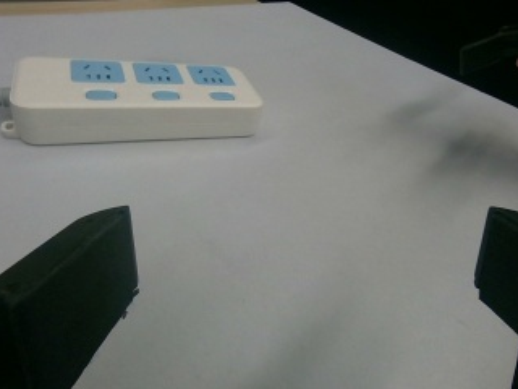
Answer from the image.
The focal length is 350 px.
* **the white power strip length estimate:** 16 cm.
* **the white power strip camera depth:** 22 cm.
